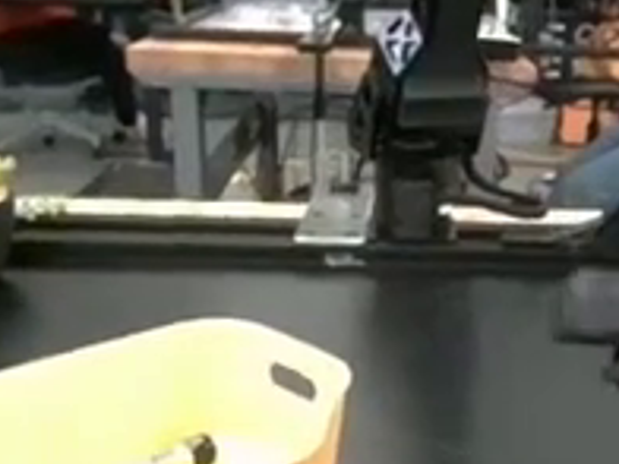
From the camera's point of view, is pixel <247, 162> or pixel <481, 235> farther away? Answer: Pixel <247, 162>.
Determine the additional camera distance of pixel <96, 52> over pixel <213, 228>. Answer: 2.84 m.
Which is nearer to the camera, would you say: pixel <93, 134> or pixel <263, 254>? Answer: Pixel <263, 254>.
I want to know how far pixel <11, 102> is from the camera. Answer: 3.67 m.
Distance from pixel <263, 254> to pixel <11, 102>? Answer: 3.12 m.
